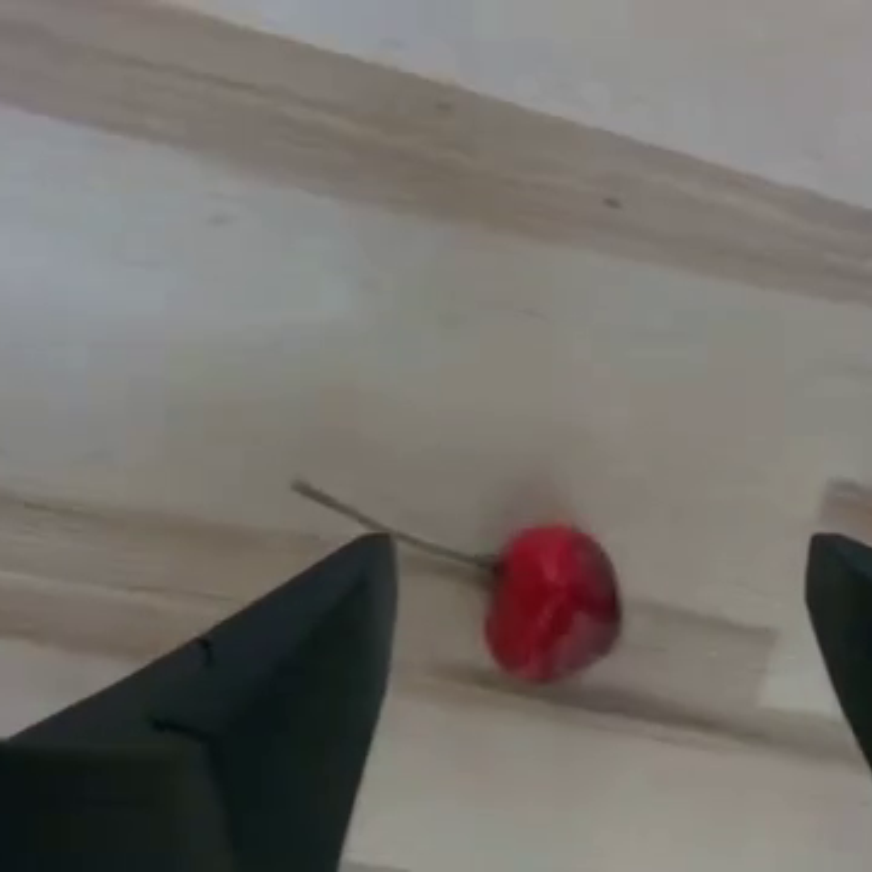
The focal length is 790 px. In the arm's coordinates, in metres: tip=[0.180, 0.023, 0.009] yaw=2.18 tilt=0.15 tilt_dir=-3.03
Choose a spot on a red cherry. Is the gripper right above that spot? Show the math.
Red cherry: pixel (555, 614)
Spot straight below the gripper: (605, 514)
Offset right in the image ≈ -0.009 m
Offset up in the image ≈ -0.010 m
Image right, in the arm's axes = (cos(yaw), sin(yaw)) = (cos(2.18), sin(2.18)) = (-0.572, 0.820)
Image up, in the arm's axes = (-sin(yaw), cos(yaw)) = (-0.820, -0.572)
Move = offset right · image right + offset up · image up = -0.009 · (-0.572, 0.820) + (-0.010) · (-0.820, -0.572) = (0.013, -0.002) m
New position = tip + move = (0.180, 0.023) + (0.013, -0.002) = (0.193, 0.021) m
Distance to move = √(0.013² + (-0.002)²) = 0.013 m
Lined up (within 0.02 m)? 0.013 < 0.02, so yes
